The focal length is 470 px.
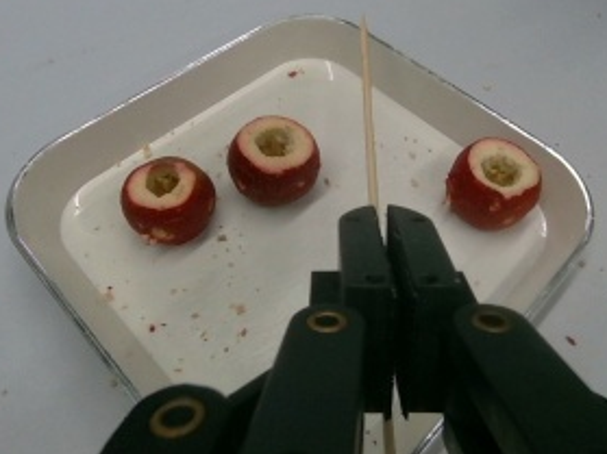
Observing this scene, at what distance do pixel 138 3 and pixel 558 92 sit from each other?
0.207m

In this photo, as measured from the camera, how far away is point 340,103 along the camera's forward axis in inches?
7.75

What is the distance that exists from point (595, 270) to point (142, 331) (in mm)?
151

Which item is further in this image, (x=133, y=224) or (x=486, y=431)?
(x=133, y=224)

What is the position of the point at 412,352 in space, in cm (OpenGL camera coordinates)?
(1.7, -2.0, -7.5)

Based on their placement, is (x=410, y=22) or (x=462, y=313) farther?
(x=410, y=22)

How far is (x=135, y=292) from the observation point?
153 mm

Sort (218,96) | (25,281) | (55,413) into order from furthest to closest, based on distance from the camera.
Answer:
1. (218,96)
2. (25,281)
3. (55,413)

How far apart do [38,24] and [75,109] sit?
0.213 ft

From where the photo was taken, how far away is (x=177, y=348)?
0.143 m

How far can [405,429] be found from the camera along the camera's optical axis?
0.122 meters

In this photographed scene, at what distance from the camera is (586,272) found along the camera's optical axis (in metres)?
0.157

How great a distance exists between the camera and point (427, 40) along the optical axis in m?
0.224

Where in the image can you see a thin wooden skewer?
(368,122)

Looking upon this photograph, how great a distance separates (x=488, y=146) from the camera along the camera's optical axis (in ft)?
0.515

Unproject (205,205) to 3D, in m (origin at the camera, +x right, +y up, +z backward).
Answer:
(-0.031, 0.007, -0.155)

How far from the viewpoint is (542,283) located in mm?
141

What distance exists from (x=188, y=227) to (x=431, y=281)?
9.8 cm
